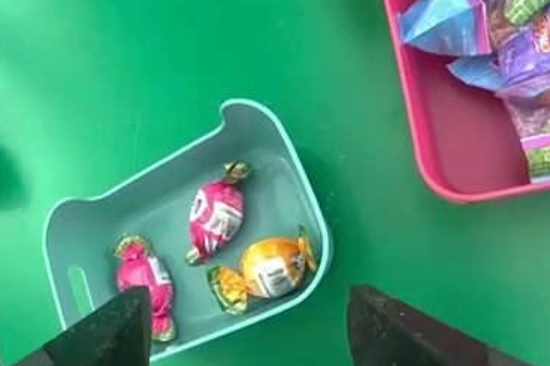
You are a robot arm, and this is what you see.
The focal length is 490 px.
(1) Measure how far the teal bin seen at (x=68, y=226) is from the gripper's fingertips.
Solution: 205 mm.
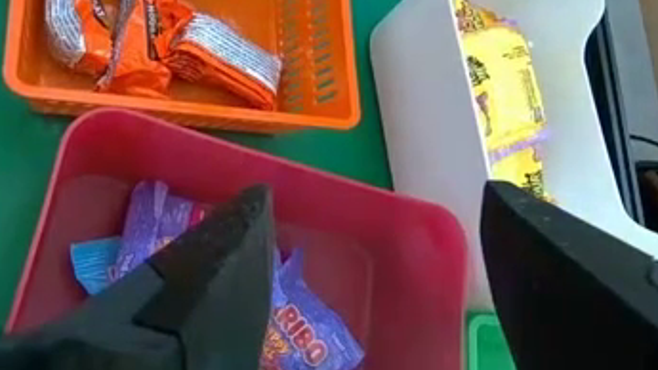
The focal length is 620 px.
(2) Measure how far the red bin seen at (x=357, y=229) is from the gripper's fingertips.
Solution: 215 mm.
